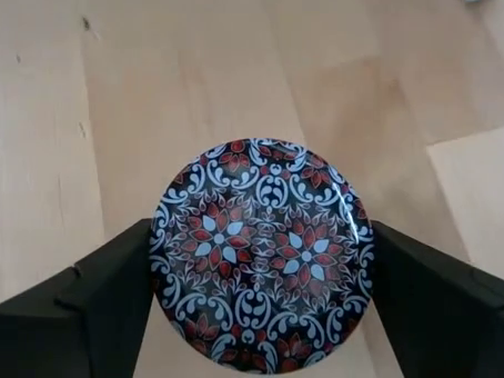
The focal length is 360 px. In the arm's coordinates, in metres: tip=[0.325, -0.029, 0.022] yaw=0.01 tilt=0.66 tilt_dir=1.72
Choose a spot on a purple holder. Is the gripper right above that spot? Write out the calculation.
Purple holder: pixel (260, 254)
Where the gripper would land: (263, 238)
Offset right in the picture ≈ -0.001 m
Offset up in the picture ≈ -0.006 m
Picture right, in the arm's axes = (cos(yaw), sin(yaw)) = (cos(0.01), sin(0.01)) = (1.000, 0.010)
Picture up, in the arm's axes = (-sin(yaw), cos(yaw)) = (-0.010, 1.000)
Move = offset right × picture right + offset up × picture up = -0.001 × (1.000, 0.010) + (-0.006) × (-0.010, 1.000) = (-0.001, -0.006) m
Goal = tip + move = (0.325, -0.029) + (-0.001, -0.006) = (0.324, -0.035) m
Distance to move = √((-0.001)² + (-0.006)²) = 0.006 m
Lined up (within 0.02 m)? 0.006 < 0.02, so yes
